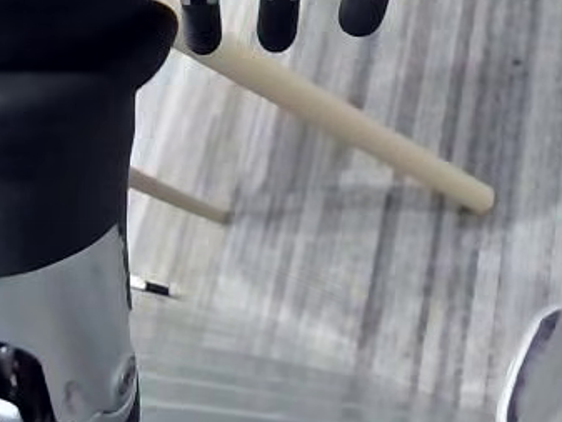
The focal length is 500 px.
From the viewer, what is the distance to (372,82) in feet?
1.941

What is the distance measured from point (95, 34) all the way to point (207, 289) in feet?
2.406

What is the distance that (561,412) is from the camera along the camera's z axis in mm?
92

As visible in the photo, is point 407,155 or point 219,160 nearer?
point 407,155

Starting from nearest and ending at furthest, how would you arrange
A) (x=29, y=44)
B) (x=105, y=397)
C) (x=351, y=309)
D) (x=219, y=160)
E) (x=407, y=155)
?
(x=29, y=44), (x=105, y=397), (x=407, y=155), (x=351, y=309), (x=219, y=160)

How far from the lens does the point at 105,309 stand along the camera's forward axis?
72 millimetres

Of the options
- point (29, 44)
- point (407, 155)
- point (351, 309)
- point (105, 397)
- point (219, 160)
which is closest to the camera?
point (29, 44)

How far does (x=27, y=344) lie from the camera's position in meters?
0.067

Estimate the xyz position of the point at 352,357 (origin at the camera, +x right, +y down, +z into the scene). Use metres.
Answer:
(0.067, 0.140, 0.518)

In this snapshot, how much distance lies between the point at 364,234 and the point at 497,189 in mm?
144

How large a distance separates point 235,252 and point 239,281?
44 millimetres

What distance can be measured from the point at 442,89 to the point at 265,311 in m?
0.333

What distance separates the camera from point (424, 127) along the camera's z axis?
518mm

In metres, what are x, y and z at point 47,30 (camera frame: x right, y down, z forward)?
(-0.023, -0.018, 0.045)

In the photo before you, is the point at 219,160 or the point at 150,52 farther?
the point at 219,160

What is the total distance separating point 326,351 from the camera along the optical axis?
550mm

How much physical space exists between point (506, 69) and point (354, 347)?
0.970ft

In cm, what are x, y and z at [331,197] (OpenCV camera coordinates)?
(5.7, -1.7, 60.2)

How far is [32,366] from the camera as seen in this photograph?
0.069 meters

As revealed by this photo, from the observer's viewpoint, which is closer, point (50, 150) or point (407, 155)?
point (50, 150)

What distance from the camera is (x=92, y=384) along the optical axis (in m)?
0.076

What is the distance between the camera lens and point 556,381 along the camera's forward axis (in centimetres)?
10.0

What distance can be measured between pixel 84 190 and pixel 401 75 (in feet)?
1.785
